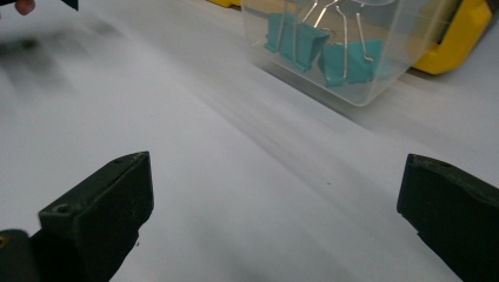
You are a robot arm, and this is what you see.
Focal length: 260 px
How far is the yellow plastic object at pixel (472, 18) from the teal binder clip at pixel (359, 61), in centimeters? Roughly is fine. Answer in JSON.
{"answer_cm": 8}
